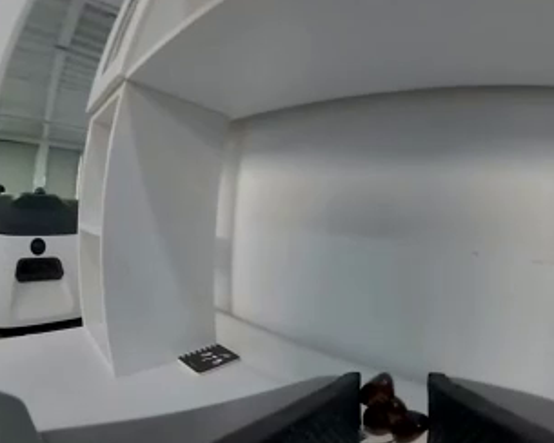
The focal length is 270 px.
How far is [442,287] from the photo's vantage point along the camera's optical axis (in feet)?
1.002

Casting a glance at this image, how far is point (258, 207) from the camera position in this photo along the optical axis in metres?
0.587

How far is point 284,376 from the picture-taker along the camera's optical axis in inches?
18.59

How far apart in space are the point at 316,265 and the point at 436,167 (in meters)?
0.253

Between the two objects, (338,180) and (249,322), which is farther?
(249,322)

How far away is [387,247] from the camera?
370 millimetres

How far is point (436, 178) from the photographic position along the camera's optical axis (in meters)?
0.321

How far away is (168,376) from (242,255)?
0.907 ft

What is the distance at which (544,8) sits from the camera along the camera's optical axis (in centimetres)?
12.1

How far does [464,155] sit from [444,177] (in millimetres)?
40

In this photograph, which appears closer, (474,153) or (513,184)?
(513,184)

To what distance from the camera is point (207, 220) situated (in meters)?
0.605

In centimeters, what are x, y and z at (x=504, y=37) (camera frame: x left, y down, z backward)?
(-19.5, -19.0, -17.6)

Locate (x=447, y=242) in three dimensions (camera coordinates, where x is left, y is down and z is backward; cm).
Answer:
(-21.5, 2.6, -30.4)

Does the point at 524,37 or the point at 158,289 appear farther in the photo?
the point at 158,289

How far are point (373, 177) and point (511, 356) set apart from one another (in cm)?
32.3

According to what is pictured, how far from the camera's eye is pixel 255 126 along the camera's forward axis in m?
0.617

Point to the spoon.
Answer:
(387, 413)
